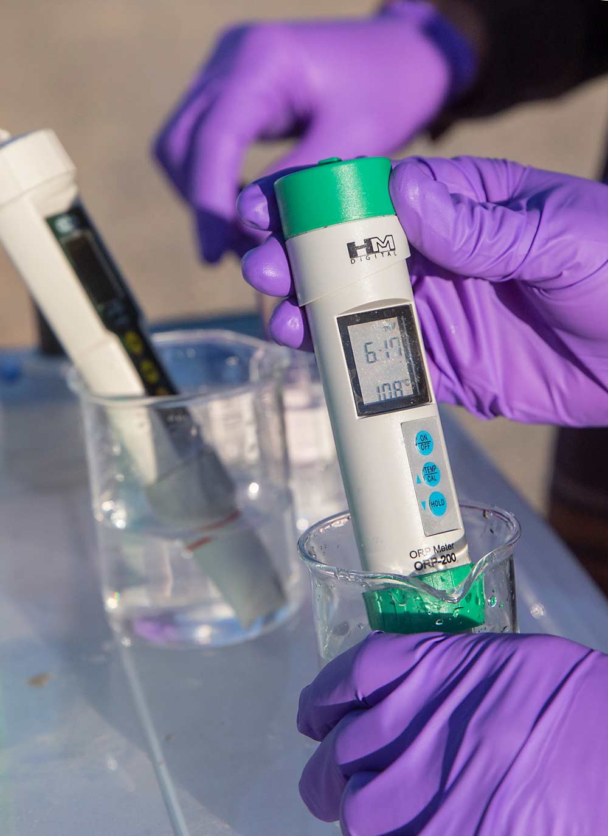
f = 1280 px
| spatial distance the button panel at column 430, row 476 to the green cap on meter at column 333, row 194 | 9.2 centimetres |
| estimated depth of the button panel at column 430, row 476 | 39.7 centimetres |
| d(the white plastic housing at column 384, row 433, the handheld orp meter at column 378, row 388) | 1.4 centimetres |
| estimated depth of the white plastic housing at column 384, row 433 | 39.2 centimetres |
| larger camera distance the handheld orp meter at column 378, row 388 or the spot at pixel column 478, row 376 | the spot at pixel column 478, row 376 |
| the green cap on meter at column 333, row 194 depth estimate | 38.3 centimetres |
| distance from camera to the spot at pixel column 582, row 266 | 42.3 centimetres |
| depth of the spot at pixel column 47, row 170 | 46.2 centimetres |
